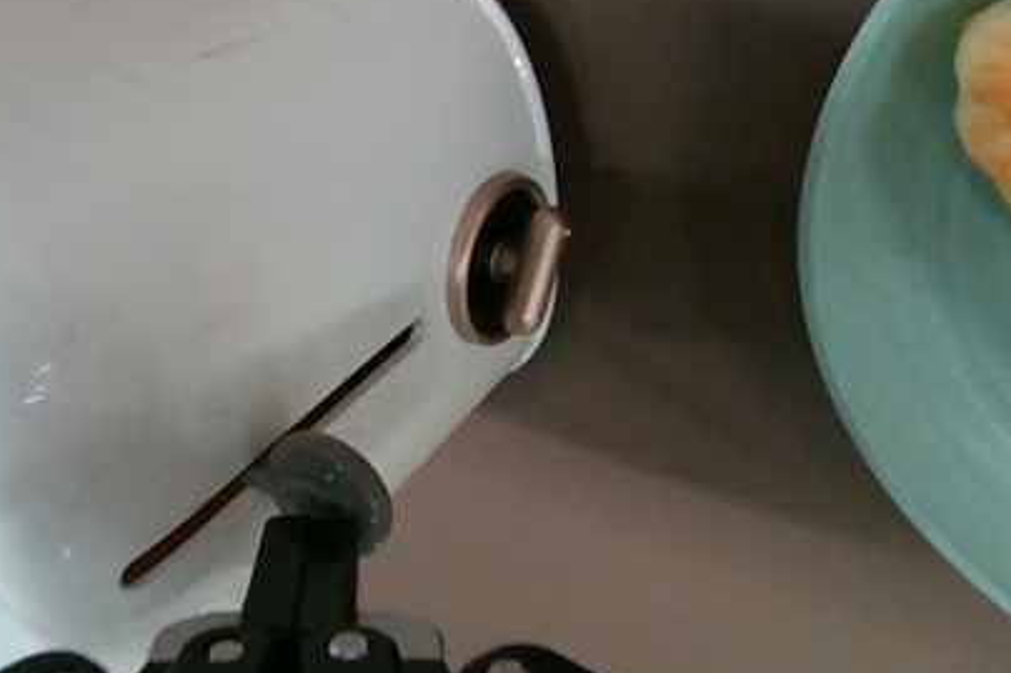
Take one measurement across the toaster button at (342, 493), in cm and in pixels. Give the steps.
Real size: about 2.4 cm
Opposite edges: (271, 454), (392, 520)
Size in the image = sqrt((392 - 271)^2 + (520 - 454)^2) = 138 px
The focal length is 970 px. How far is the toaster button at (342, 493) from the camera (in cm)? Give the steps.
Depth = focal length * real size / size in the image = 970 * 2.4 / 138 = 16.9 cm
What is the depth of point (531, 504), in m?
0.324
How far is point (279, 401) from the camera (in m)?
0.171
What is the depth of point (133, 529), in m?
0.152
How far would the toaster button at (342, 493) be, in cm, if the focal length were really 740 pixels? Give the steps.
Depth = focal length * real size / size in the image = 740 * 2.4 / 138 = 12.9 cm
